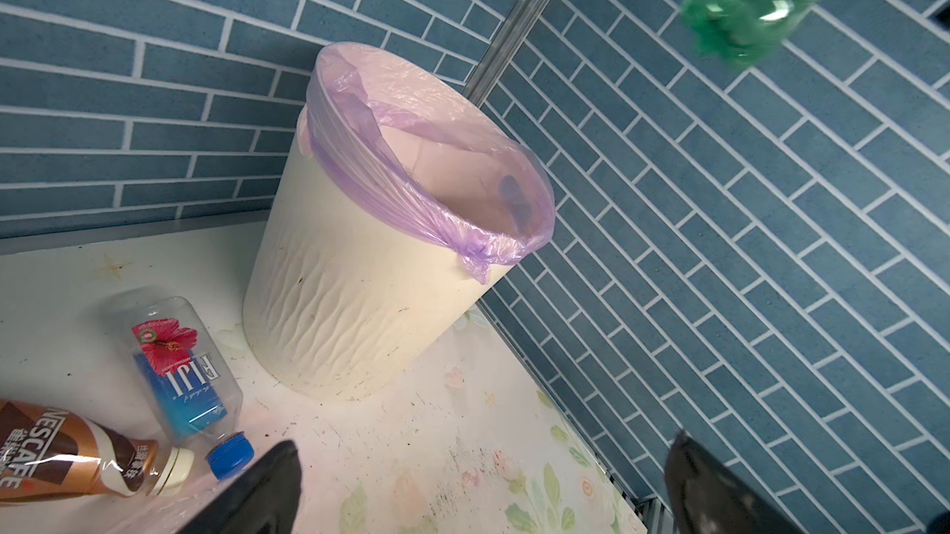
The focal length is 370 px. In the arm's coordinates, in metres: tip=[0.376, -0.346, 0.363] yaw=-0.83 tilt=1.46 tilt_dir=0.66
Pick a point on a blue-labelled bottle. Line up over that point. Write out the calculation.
Blue-labelled bottle: pixel (193, 388)
Spot straight below the gripper: below the picture
Gap right in the picture ≈ -0.092 m
Gap up in the picture ≈ 0.152 m
Picture right, in the arm's axes = (cos(yaw), sin(yaw)) = (cos(-0.83), sin(-0.83)) = (0.675, -0.738)
Picture up, in the arm's axes = (-sin(yaw), cos(yaw)) = (0.738, 0.675)
Move = gap right × picture right + gap up × picture up = -0.092 × (0.675, -0.738) + 0.152 × (0.738, 0.675) = (0.050, 0.170) m
Goal = tip + move = (0.376, -0.346) + (0.050, 0.170) = (0.426, -0.176) m
Length of the move = √(0.050² + 0.170²) = 0.177 m
Lined up already (within 0.02 m)? 0.177 ≥ 0.02, so no
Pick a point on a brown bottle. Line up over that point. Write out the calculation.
Brown bottle: pixel (105, 462)
Spot straight below the gripper: below the picture
Gap right in the picture ≈ -0.117 m
Gap up in the picture ≈ 0.093 m
Picture right, in the arm's axes = (cos(yaw), sin(yaw)) = (cos(-0.83), sin(-0.83)) = (0.675, -0.738)
Picture up, in the arm's axes = (-sin(yaw), cos(yaw)) = (0.738, 0.675)
Move = gap right × picture right + gap up × picture up = -0.117 × (0.675, -0.738) + 0.093 × (0.738, 0.675) = (-0.010, 0.149) m
Goal = tip + move = (0.376, -0.346) + (-0.010, 0.149) = (0.366, -0.197) m
Length of the move = √((-0.010)² + 0.149²) = 0.149 m
Lined up already (within 0.02 m)? 0.149 ≥ 0.02, so no
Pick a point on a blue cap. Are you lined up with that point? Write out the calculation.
Blue cap: pixel (227, 460)
Spot straight below the gripper: below the picture
Gap right in the picture ≈ -0.042 m
Gap up in the picture ≈ 0.117 m
Picture right, in the arm's axes = (cos(yaw), sin(yaw)) = (cos(-0.83), sin(-0.83)) = (0.675, -0.738)
Picture up, in the arm's axes = (-sin(yaw), cos(yaw)) = (0.738, 0.675)
Move = gap right × picture right + gap up × picture up = -0.042 × (0.675, -0.738) + 0.117 × (0.738, 0.675) = (0.058, 0.110) m
Goal = tip + move = (0.376, -0.346) + (0.058, 0.110) = (0.434, -0.236) m
Length of the move = √(0.058² + 0.110²) = 0.124 m
Lined up (within 0.02 m)? 0.124 ≥ 0.02, so no
